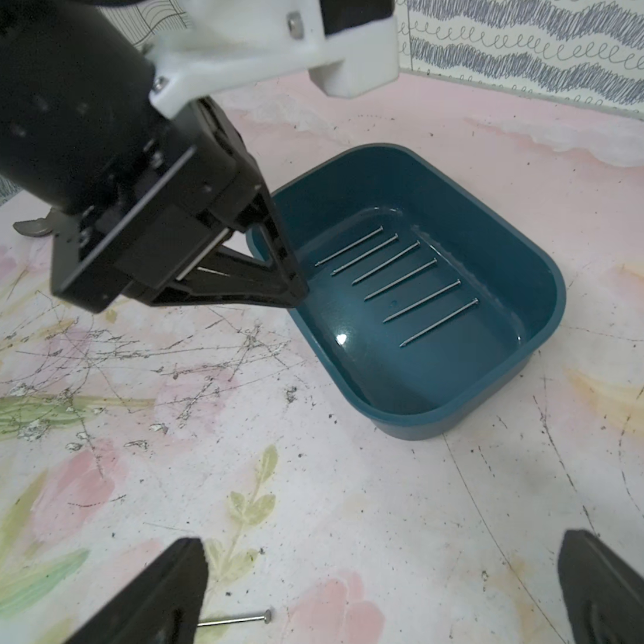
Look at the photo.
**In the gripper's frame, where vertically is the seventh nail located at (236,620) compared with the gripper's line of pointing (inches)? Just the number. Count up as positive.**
-6.6

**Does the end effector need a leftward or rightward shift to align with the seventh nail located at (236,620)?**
left

